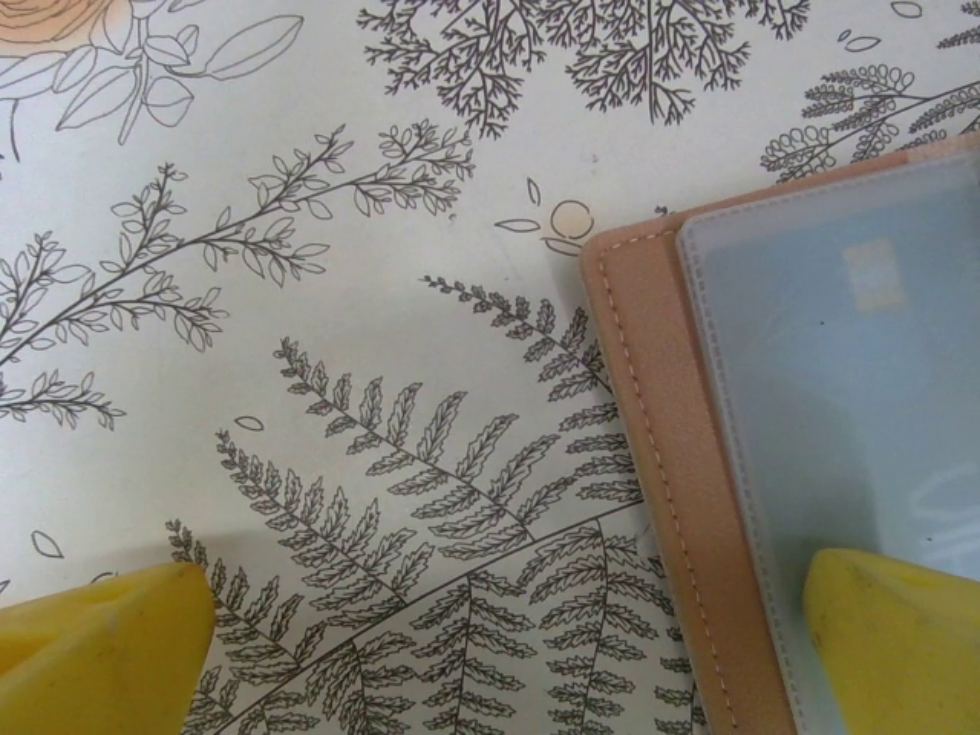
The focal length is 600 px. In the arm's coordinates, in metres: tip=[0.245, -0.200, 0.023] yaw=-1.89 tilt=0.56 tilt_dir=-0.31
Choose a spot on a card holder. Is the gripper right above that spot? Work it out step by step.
Card holder: pixel (637, 290)
Spot straight below the gripper: (506, 572)
Gap right in the picture ≈ 0.023 m
Gap up in the picture ≈ 0.046 m
Picture right, in the arm's axes = (cos(yaw), sin(yaw)) = (cos(-1.89), sin(-1.89)) = (-0.314, -0.949)
Picture up, in the arm's axes = (-sin(yaw), cos(yaw)) = (0.949, -0.314)
Move = gap right · picture right + gap up · picture up = 0.023 · (-0.314, -0.949) + 0.046 · (0.949, -0.314) = (0.036, -0.036) m
Goal = tip + move = (0.245, -0.200) + (0.036, -0.036) = (0.281, -0.236) m
Distance to move = √(0.036² + (-0.036)²) = 0.051 m
Lined up (within 0.02 m)? 0.051 ≥ 0.02, so no
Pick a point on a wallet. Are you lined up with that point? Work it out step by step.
Wallet: pixel (729, 305)
Spot straight below the gripper: (506, 572)
Gap right in the picture ≈ 0.036 m
Gap up in the picture ≈ 0.044 m
Picture right, in the arm's axes = (cos(yaw), sin(yaw)) = (cos(-1.89), sin(-1.89)) = (-0.314, -0.949)
Picture up, in the arm's axes = (-sin(yaw), cos(yaw)) = (0.949, -0.314)
Move = gap right · picture right + gap up · picture up = 0.036 · (-0.314, -0.949) + 0.044 · (0.949, -0.314) = (0.030, -0.048) m
Goal = tip + move = (0.245, -0.200) + (0.030, -0.048) = (0.275, -0.248) m
Distance to move = √(0.030² + (-0.048)²) = 0.057 m
Lined up (within 0.02 m)? 0.057 ≥ 0.02, so no
